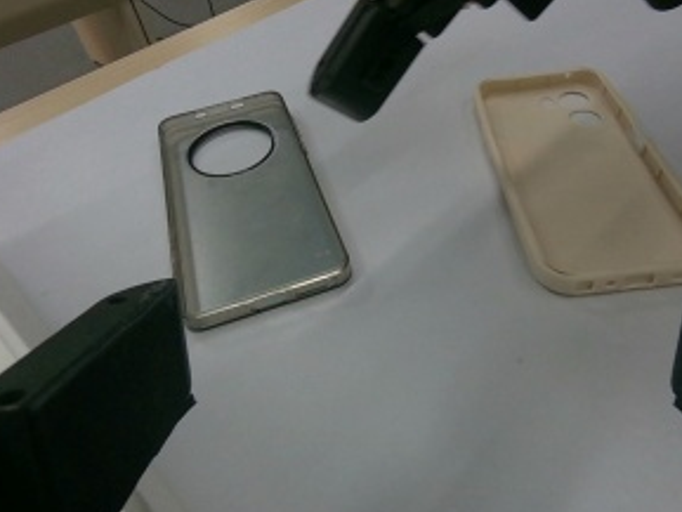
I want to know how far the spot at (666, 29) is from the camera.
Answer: The camera is 35.7 centimetres from the spot at (666, 29).
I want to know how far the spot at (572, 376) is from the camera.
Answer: The camera is 19.0 centimetres from the spot at (572, 376).
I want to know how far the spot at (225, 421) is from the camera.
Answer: The camera is 20.0 centimetres from the spot at (225, 421).
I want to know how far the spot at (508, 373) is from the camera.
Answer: The camera is 19.5 centimetres from the spot at (508, 373).
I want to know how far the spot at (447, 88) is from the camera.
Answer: The camera is 34.5 centimetres from the spot at (447, 88).
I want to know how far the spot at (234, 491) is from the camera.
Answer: The camera is 18.1 centimetres from the spot at (234, 491).
